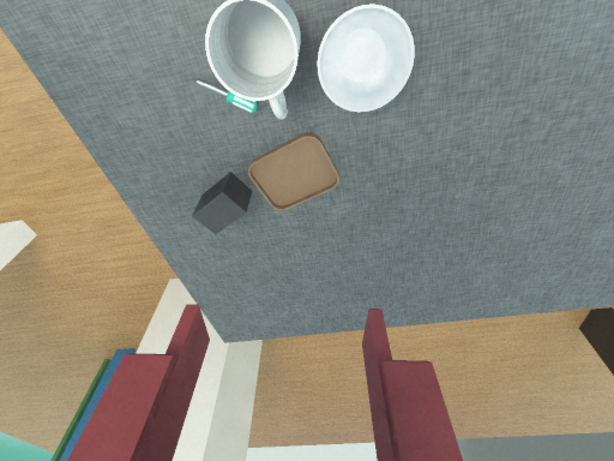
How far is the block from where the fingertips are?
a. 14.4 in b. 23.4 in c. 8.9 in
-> a. 14.4 in
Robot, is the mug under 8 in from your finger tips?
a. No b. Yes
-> a. No
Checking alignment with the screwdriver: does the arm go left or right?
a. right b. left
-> b. left
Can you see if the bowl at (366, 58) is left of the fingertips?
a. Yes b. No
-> b. No
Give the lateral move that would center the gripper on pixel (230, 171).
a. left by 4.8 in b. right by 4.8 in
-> a. left by 4.8 in
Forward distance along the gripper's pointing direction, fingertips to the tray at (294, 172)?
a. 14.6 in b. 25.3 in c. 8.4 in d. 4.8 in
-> a. 14.6 in
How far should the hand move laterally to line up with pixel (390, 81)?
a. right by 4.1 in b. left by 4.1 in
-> a. right by 4.1 in
